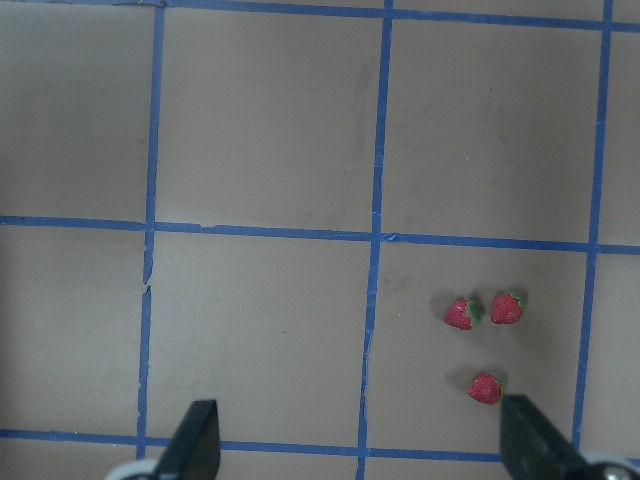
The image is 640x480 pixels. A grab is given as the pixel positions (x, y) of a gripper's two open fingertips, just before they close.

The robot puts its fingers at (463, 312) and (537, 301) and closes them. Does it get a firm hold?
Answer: No

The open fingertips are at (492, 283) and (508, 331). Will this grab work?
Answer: Yes

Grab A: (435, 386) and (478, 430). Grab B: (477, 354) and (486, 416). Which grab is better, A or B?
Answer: B

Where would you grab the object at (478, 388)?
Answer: [[462, 402], [498, 367]]

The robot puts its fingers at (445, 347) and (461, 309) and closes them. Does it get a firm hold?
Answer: No

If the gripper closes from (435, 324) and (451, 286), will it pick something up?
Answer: No

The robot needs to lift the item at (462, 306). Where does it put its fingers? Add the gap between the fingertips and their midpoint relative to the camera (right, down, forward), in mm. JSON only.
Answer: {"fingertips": [[445, 334], [474, 292]], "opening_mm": 55, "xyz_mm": [148, 77, 493]}

